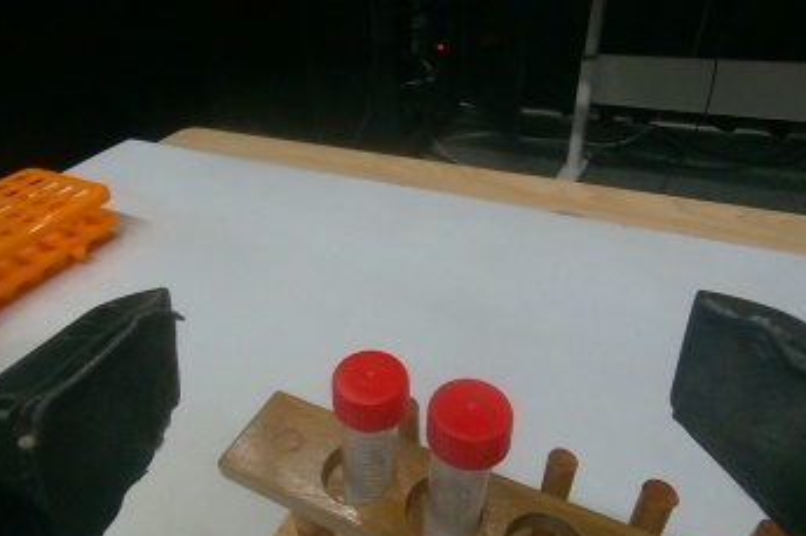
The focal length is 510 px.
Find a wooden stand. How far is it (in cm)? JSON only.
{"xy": [279, 459], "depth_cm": 16.9}
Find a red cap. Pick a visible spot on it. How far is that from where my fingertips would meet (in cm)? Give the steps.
Where the fingertips would meet: at (411, 310), depth ≈ 11.2 cm
Red cap: at (469, 415), depth ≈ 12.2 cm
Forward = object depth − fingertip depth = 12.2 − 11.2 = 1.0 cm
Right of the fingertips ≈ 1.5 cm
Down from the fingertips ≈ 2.6 cm
Straight-line distance = √(forward² + right² + down²) = √(1.0² + 1.5² + 2.6²) = 3.2 cm
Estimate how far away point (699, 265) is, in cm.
35.9
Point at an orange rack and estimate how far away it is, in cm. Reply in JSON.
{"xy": [43, 221], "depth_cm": 40.5}
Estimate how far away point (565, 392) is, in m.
0.284
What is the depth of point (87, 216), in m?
0.450
